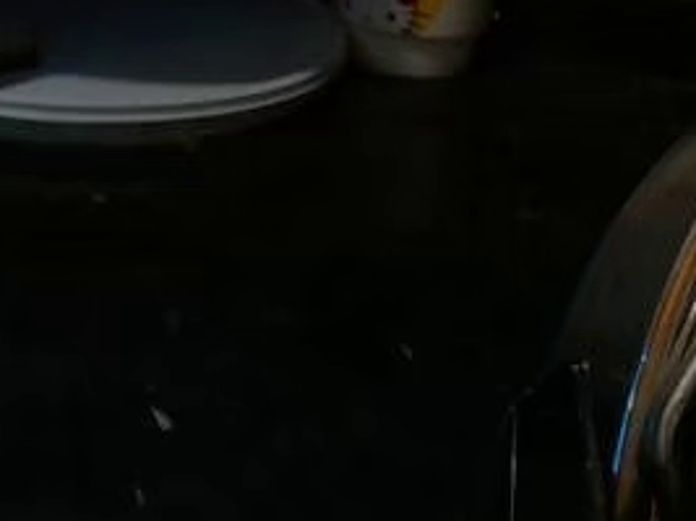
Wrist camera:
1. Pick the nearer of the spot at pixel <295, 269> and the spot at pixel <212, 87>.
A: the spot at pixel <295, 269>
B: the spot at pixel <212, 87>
A
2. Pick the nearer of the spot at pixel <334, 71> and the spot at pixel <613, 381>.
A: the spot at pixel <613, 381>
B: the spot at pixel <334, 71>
A
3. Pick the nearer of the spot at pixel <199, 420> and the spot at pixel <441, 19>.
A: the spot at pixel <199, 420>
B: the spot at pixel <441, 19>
A
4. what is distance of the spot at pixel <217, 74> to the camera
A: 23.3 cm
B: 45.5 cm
B
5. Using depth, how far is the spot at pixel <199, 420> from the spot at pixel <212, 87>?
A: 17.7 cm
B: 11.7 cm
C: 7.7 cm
A
